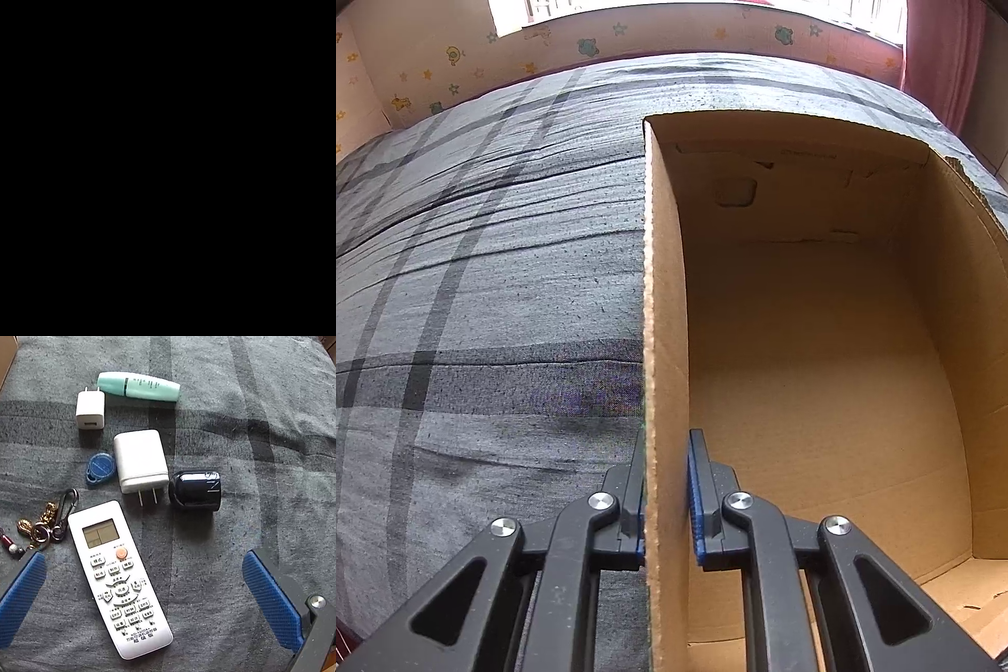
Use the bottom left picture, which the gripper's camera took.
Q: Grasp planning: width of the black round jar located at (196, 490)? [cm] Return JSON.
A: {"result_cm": 3.3}
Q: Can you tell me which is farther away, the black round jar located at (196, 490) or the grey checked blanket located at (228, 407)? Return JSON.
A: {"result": "grey checked blanket"}
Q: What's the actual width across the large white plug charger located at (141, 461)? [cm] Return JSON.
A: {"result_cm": 4.3}
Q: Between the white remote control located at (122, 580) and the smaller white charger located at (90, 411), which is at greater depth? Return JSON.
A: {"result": "smaller white charger"}
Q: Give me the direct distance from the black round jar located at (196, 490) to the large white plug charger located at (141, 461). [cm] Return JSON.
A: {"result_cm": 5.3}
